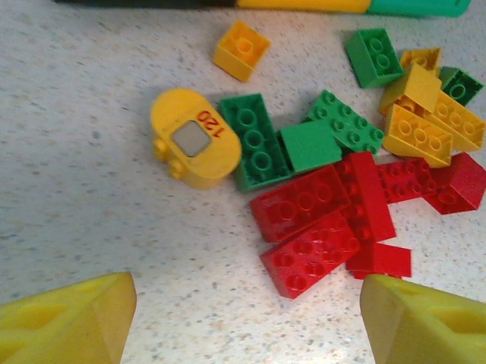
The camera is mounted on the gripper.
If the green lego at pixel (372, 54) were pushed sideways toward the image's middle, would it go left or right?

Left

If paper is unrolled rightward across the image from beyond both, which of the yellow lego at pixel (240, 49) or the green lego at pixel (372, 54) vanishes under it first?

The yellow lego

